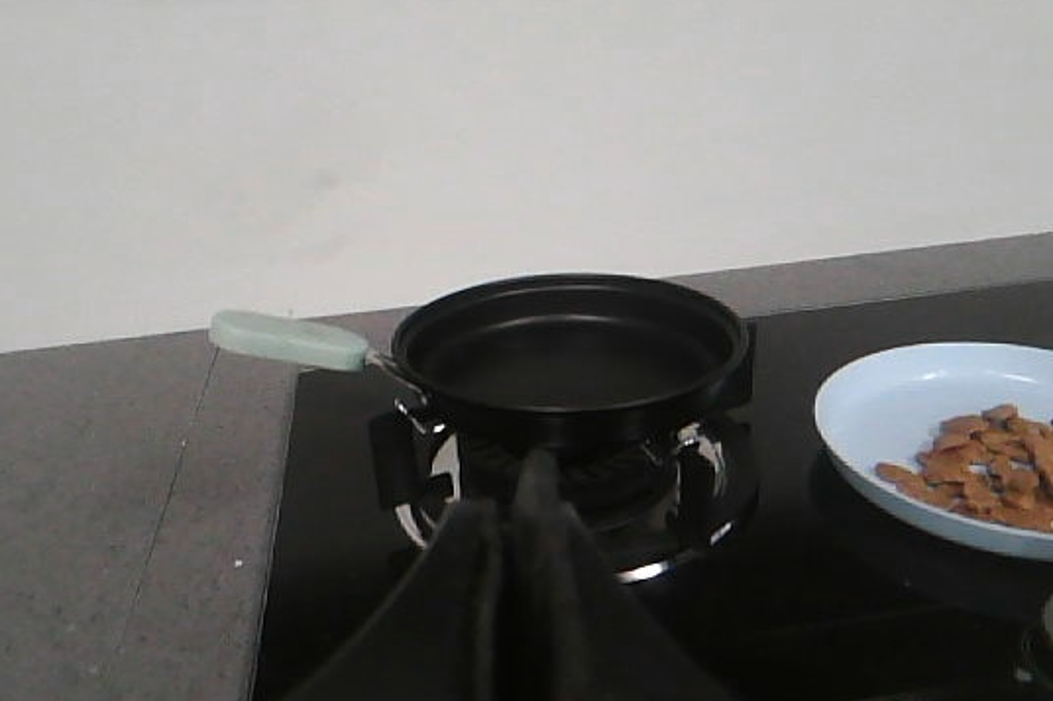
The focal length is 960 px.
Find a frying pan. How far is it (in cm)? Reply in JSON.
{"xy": [568, 364], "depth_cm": 49.3}
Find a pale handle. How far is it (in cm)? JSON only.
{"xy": [250, 334], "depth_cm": 38.8}
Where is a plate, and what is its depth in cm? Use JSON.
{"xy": [883, 403], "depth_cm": 53.1}
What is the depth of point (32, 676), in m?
0.397
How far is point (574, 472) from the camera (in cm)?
44.2
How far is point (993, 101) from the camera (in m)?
0.736
